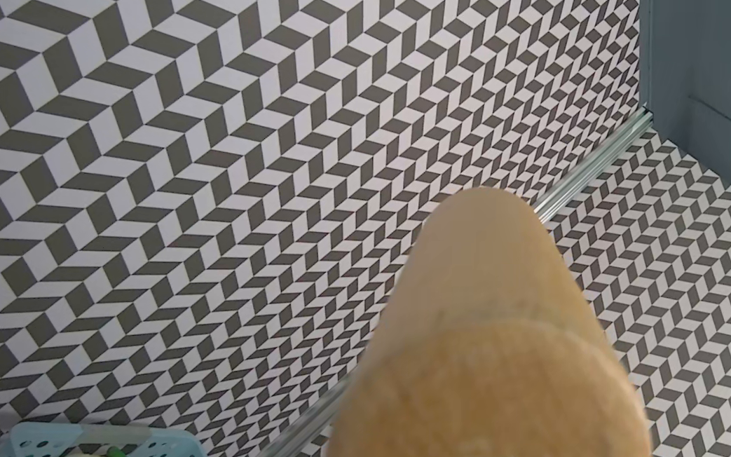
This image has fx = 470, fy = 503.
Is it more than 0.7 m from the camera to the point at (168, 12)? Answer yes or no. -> No
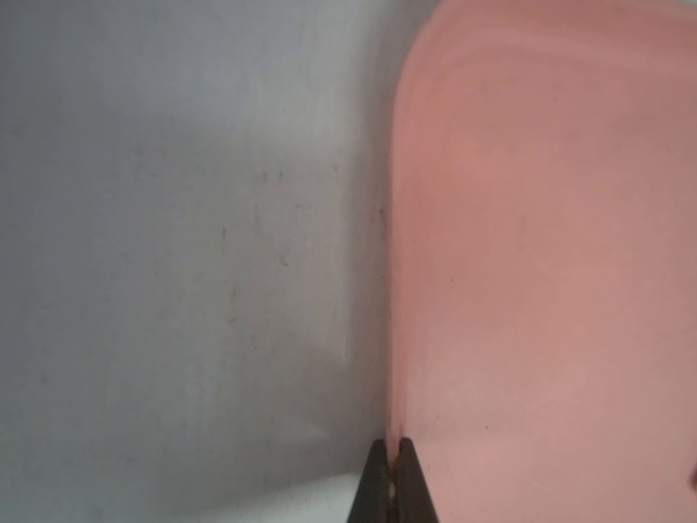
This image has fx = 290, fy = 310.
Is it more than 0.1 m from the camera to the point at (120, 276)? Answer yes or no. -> No
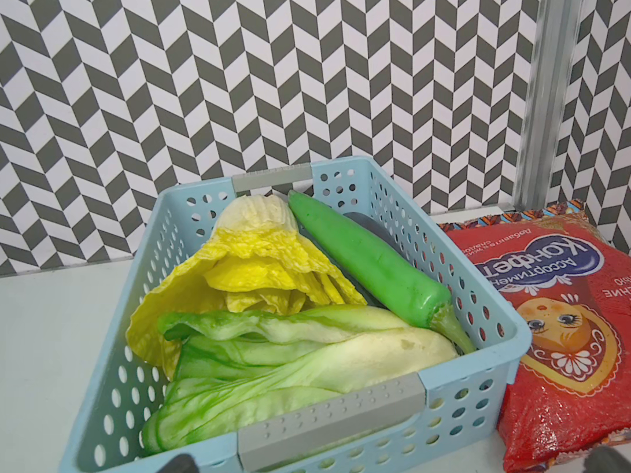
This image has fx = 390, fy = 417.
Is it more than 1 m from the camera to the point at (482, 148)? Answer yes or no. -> No
